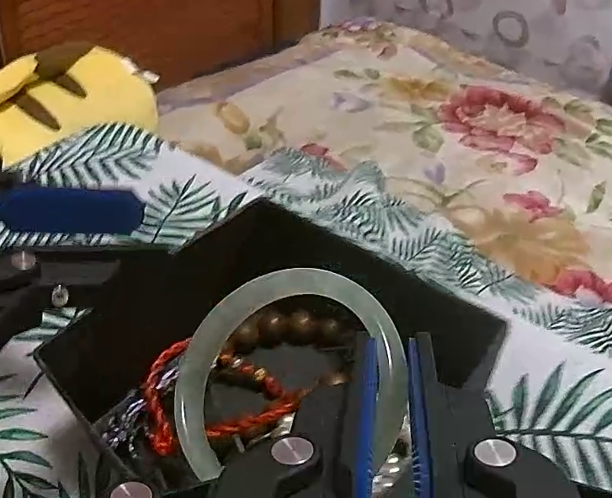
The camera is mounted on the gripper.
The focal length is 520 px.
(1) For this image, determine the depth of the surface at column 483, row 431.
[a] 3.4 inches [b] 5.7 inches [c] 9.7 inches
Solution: a
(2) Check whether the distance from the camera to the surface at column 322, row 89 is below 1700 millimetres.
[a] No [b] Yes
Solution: b
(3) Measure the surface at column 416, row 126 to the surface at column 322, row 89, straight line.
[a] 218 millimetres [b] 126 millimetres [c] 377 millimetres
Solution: a
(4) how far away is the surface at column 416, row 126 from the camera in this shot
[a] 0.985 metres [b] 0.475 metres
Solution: a
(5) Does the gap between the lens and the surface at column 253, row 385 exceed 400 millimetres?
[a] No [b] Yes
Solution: a
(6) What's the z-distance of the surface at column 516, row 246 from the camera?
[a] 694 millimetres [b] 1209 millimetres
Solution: a
